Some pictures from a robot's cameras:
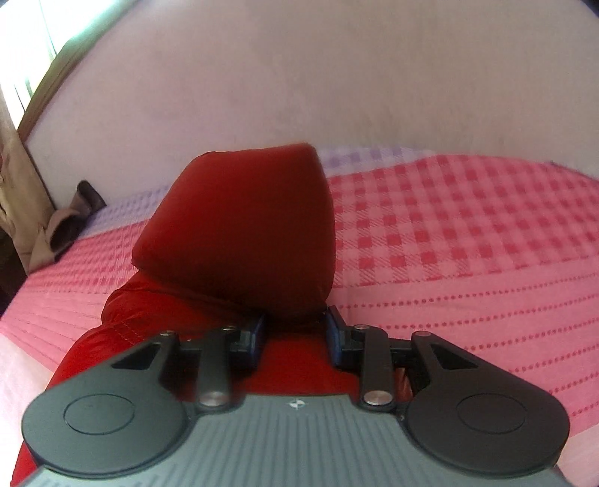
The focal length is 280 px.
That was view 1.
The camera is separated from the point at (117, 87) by 34.2 centimeters.
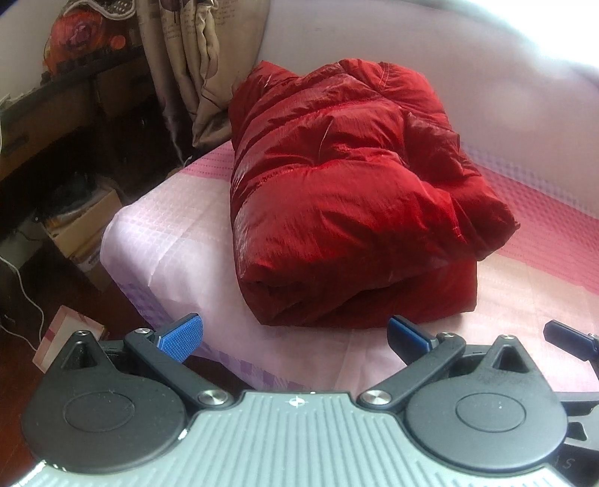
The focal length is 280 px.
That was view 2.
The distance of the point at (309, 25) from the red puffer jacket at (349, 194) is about 61.6 centimeters.
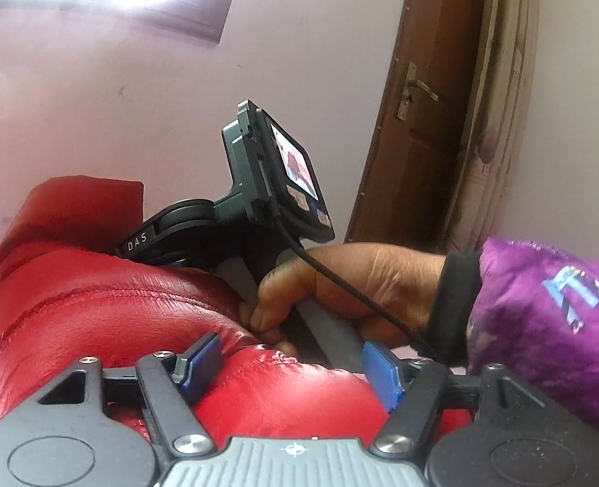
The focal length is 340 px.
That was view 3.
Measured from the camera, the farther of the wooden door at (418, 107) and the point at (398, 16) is the wooden door at (418, 107).
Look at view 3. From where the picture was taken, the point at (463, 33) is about 104.2 centimeters away.
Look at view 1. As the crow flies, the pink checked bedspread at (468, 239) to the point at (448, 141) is 14.0 centimeters.
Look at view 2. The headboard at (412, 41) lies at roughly 46.6 centimeters from the camera.
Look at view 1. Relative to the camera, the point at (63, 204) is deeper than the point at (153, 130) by 25.6 centimeters.
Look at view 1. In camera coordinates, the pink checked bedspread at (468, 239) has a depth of 23.7 centimeters.
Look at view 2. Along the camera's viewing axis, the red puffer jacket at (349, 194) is 21.0 centimeters out.
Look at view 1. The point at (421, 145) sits 30.9 centimeters from the camera.
